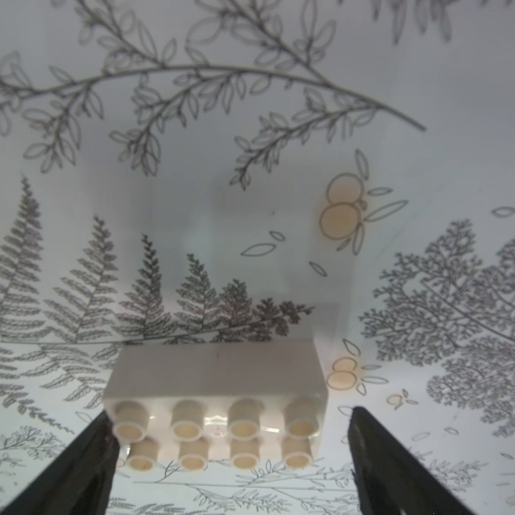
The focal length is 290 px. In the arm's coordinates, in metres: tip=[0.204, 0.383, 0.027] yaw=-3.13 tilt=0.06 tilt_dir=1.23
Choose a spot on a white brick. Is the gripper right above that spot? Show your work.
White brick: pixel (214, 384)
Spot straight below the gripper: (231, 423)
Offset right in the picture ≈ -0.005 m
Offset up in the picture ≈ 0.022 m
Picture right, in the arm's axes = (cos(yaw), sin(yaw)) = (cos(-3.13), sin(-3.13)) = (-1.000, -0.012)
Picture up, in the arm's axes = (-sin(yaw), cos(yaw)) = (0.012, -1.000)
Move = offset right * picture right + offset up * picture up = -0.005 * (-1.000, -0.012) + 0.022 * (0.012, -1.000) = (0.005, -0.022) m
New position = tip + move = (0.204, 0.383) + (0.005, -0.022) = (0.209, 0.361) m
Distance to move = sqrt(0.005^2 + (-0.022)^2) = 0.023 m
Lined up (within 0.02 m)? 0.023 >= 0.02, so no
